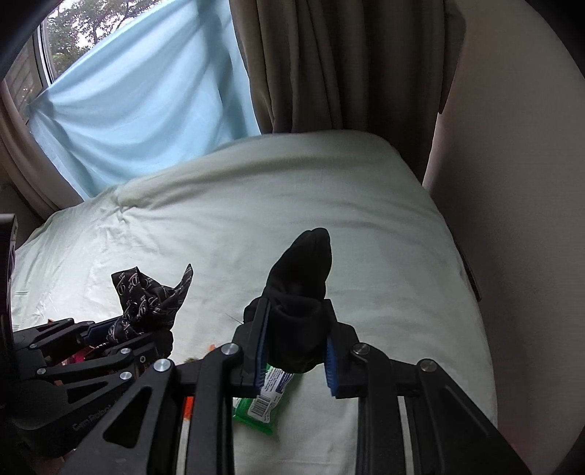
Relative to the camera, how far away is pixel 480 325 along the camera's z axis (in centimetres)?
24.7

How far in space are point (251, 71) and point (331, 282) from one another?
531mm

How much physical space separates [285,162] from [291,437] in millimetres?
515

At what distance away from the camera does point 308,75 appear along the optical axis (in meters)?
0.448

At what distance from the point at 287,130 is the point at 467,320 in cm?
61.3

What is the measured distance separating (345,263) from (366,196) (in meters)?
0.156

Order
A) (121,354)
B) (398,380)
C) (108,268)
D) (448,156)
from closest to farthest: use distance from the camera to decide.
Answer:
1. (398,380)
2. (121,354)
3. (108,268)
4. (448,156)

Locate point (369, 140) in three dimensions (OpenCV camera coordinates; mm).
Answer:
(190, -274, 493)

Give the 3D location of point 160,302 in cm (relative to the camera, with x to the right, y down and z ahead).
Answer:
(-9.7, 3.8, 13.9)

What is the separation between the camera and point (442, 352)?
0.241 metres

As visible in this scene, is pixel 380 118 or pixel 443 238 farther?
pixel 380 118

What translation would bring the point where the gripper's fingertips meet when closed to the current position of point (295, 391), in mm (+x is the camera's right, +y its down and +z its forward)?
(1, 149, 123)

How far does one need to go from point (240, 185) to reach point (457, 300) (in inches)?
19.05

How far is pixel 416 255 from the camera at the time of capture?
33.8 cm

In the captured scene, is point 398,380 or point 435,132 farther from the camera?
point 435,132

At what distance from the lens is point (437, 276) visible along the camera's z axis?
0.310m

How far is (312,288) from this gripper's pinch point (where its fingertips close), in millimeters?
18

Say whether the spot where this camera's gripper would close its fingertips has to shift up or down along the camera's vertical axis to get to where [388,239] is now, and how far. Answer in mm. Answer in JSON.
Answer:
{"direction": "up", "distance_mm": 54}

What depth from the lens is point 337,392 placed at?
0.066 metres

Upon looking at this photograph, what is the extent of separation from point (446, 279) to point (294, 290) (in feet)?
1.005

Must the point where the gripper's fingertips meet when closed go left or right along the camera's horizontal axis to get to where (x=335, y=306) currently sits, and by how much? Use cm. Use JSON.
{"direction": "right", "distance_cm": 5.8}

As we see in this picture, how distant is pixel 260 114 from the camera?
0.549 metres

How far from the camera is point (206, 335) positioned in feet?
1.027

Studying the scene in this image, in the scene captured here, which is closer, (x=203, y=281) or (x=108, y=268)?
(x=203, y=281)

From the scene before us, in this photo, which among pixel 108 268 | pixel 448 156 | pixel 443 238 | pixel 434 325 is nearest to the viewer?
pixel 434 325

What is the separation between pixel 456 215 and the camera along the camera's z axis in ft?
1.617

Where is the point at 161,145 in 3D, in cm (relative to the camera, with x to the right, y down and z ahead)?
(-55.7, -43.9, 75.0)
